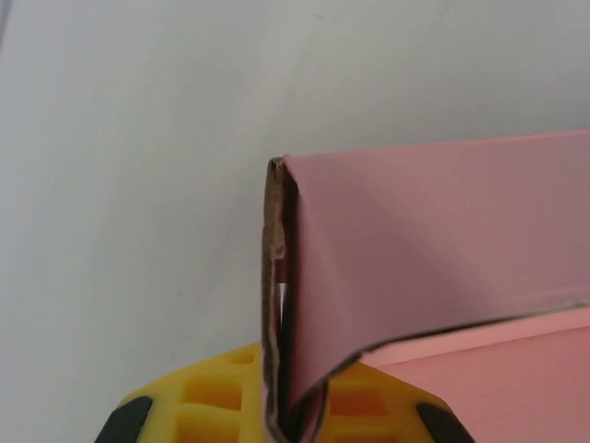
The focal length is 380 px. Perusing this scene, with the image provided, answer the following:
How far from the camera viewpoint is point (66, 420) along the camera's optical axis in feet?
1.00

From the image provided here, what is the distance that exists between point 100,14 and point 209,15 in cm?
9.6

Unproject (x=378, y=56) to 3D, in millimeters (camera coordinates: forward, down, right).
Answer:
(195, -86, 44)

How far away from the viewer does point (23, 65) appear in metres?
0.30

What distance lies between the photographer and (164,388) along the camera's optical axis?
0.221 feet

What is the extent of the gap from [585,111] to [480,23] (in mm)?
61

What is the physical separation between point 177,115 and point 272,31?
0.08 meters

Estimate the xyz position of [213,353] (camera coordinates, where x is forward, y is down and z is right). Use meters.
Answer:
(0.245, 0.087, -0.054)

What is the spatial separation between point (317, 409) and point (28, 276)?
0.34m

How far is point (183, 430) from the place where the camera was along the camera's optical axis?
0.06 meters

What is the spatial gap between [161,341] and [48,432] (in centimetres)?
16.4

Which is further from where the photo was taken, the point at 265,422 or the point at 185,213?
the point at 185,213

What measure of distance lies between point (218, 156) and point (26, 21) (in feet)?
0.71

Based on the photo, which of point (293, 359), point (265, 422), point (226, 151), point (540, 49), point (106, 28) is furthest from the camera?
point (106, 28)

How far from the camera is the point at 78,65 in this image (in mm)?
277

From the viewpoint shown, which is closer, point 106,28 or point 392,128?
point 392,128

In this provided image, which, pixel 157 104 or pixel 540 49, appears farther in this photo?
pixel 157 104

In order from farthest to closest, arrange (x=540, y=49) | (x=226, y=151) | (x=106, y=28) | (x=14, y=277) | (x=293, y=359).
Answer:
1. (x=14, y=277)
2. (x=106, y=28)
3. (x=226, y=151)
4. (x=540, y=49)
5. (x=293, y=359)

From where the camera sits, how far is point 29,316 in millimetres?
318

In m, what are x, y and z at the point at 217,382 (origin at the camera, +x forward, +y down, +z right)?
(0.071, 0.031, -0.015)

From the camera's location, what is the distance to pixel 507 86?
0.571 feet

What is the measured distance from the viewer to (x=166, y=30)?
24.5 cm

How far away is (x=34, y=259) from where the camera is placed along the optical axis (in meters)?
0.31
